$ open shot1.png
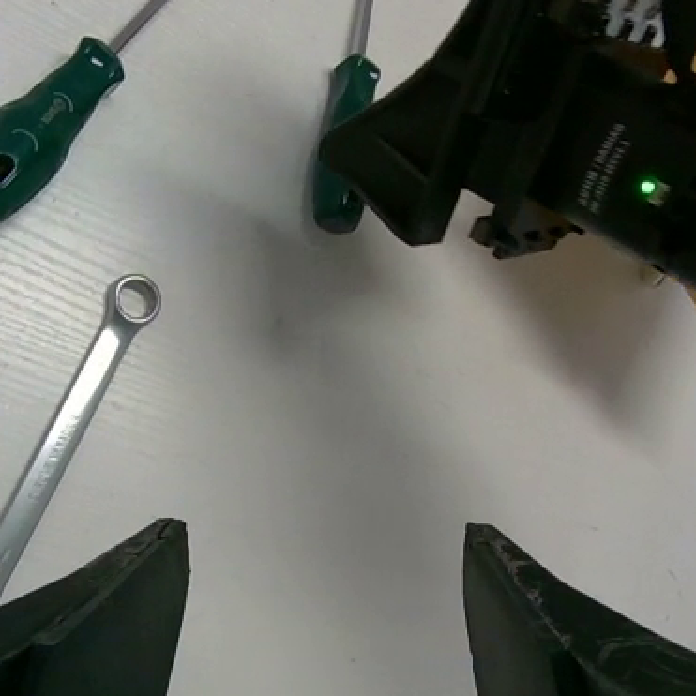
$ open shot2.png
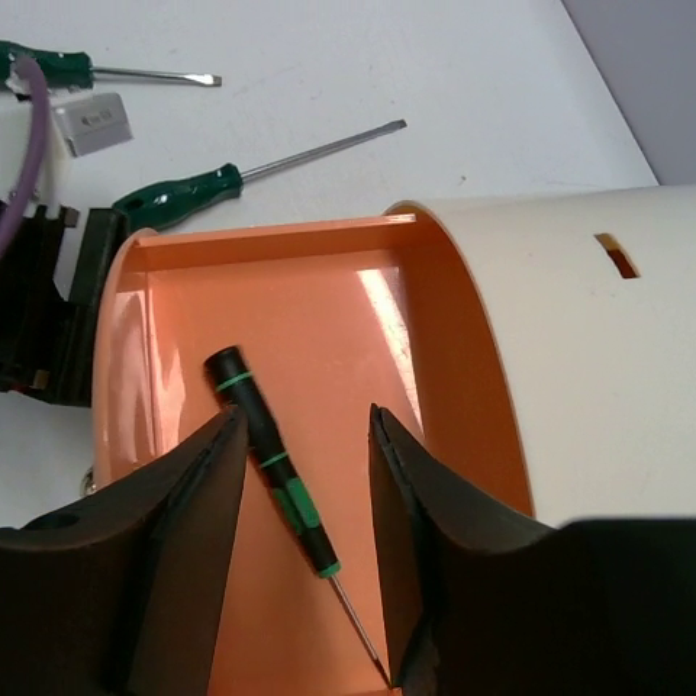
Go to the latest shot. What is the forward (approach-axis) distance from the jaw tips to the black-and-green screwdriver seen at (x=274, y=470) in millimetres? 24 millimeters
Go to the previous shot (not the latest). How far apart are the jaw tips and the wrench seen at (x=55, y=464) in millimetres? 210 millimeters
